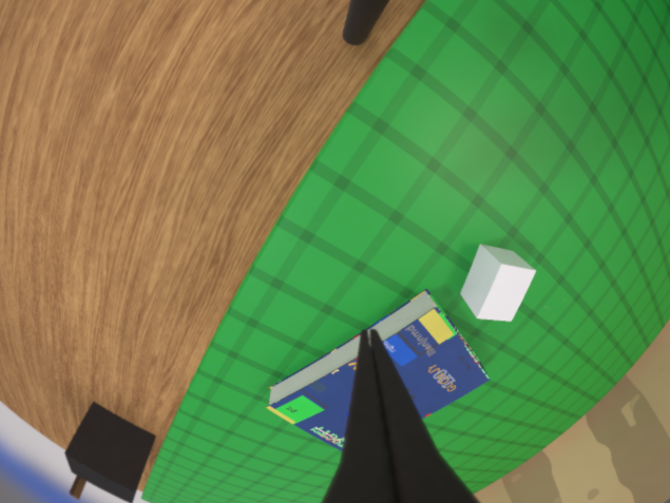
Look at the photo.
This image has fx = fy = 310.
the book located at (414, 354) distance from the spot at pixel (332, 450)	22.3 cm
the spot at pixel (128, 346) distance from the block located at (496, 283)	191.1 cm
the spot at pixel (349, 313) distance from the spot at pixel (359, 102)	16.6 cm
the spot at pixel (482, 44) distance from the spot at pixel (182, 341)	169.2 cm
